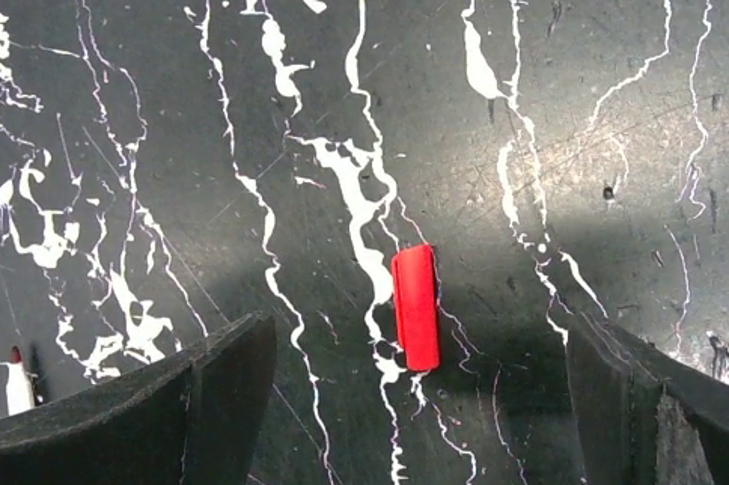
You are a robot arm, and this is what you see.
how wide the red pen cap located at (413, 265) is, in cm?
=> 1.3 cm
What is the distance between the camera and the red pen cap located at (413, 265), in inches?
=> 7.7 in
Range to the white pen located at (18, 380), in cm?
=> 23.2 cm
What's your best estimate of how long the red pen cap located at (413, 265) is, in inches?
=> 1.6 in
